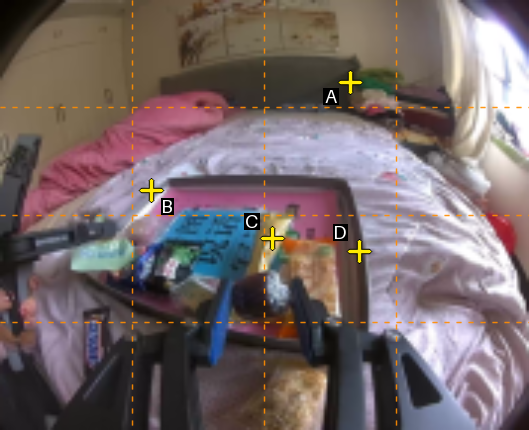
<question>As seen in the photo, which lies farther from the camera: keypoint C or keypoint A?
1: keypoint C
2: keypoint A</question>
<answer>2: keypoint A</answer>
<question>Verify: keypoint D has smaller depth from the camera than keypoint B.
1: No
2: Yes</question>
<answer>2: Yes</answer>
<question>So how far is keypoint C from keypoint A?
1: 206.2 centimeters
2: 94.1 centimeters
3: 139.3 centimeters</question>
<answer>1: 206.2 centimeters</answer>
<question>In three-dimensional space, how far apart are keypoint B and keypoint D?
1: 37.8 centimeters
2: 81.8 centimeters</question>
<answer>1: 37.8 centimeters</answer>
